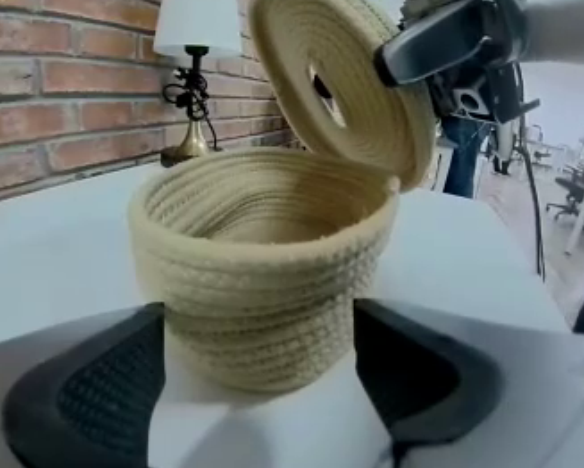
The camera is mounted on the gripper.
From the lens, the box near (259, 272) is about 91 millimeters away.
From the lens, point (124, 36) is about 316 millimeters away.
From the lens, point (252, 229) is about 264 millimeters away.
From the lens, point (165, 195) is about 154 millimeters away.
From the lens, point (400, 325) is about 76 millimeters away.
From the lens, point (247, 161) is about 242 millimeters away.
